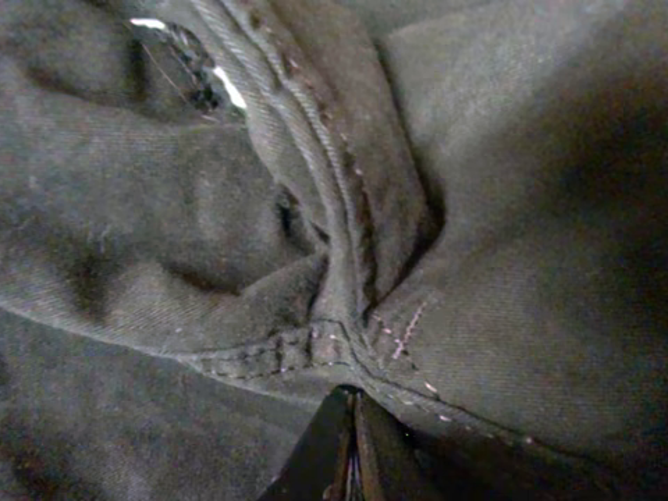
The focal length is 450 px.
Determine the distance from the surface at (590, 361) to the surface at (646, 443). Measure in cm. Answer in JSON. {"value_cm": 1.5}
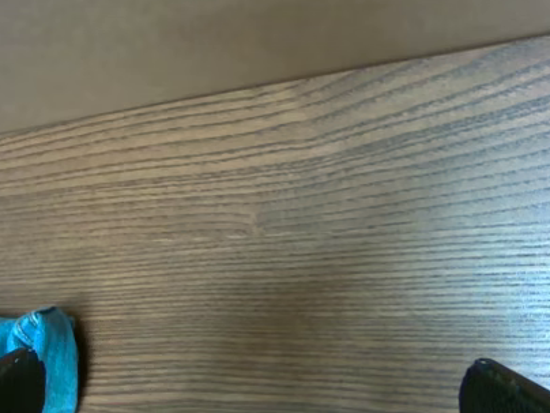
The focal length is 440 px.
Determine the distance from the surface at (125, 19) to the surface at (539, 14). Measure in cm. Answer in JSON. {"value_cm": 17.4}
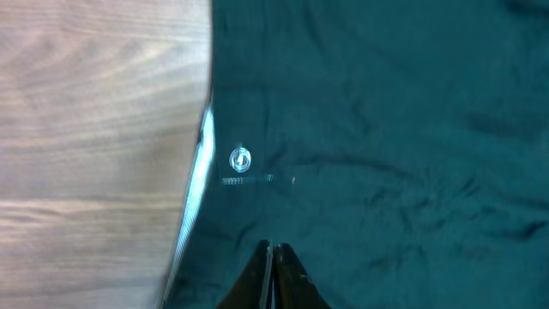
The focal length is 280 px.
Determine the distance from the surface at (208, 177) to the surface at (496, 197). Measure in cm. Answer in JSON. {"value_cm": 30.4}
